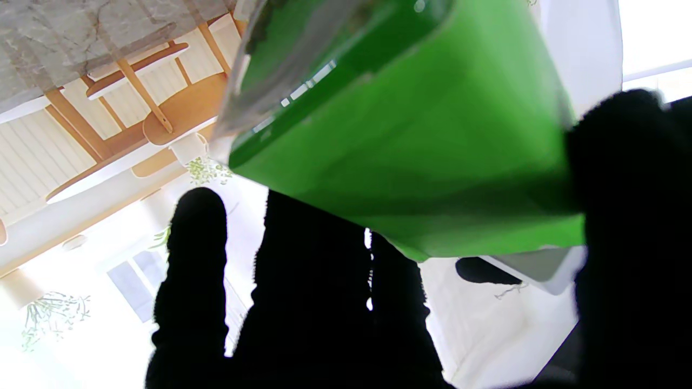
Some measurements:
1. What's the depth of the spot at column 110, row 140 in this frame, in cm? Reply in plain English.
The depth of the spot at column 110, row 140 is 42 centimeters.
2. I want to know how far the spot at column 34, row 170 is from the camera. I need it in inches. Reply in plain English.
The z-distance from the camera to the spot at column 34, row 170 is 15 inches.
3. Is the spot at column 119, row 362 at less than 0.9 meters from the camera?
yes
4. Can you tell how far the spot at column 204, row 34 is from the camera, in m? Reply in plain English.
The distance from the camera to the spot at column 204, row 34 is 0.44 meters.
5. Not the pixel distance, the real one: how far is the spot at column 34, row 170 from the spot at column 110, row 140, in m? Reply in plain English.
The direct distance between the spot at column 34, row 170 and the spot at column 110, row 140 works out to 0.10 meters.
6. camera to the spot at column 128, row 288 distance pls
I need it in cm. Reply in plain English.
Seen from the camera, the spot at column 128, row 288 lies at a depth of 43 centimeters.
